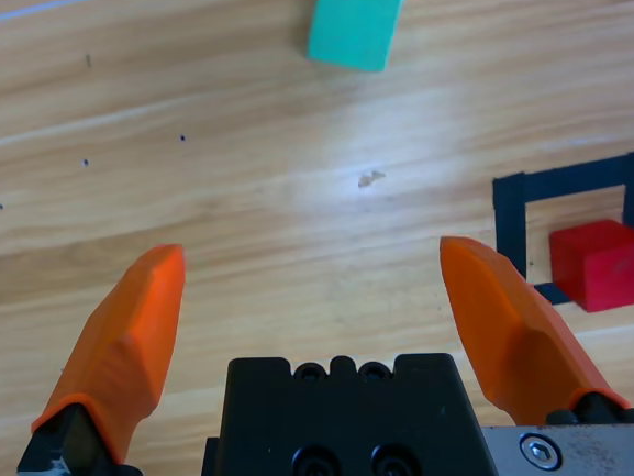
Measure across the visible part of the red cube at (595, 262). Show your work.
Real size: about 5.7 cm
Opposite edges: (593, 223), (599, 311)
Apparent size = sqrt((599 - 593)^2 + (311 - 223)^2) = 88 px
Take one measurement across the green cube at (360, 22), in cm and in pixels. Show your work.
Real size: about 4.0 cm
Opposite edges: (315, 13), (395, 30)
Apparent size = sqrt((395 - 315)^2 + (30 - 13)^2) = 82 px
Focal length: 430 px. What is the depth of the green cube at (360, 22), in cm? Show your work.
Depth = focal length * real size / apparent size = 430 * 4.0 / 82 = 21.0 cm
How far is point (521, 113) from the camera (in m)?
0.261
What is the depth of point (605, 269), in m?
0.253
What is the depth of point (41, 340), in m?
0.334
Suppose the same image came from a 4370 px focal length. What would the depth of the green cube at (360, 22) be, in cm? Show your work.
Depth = focal length * real size / apparent size = 4370 * 4.0 / 82 = 213.2 cm
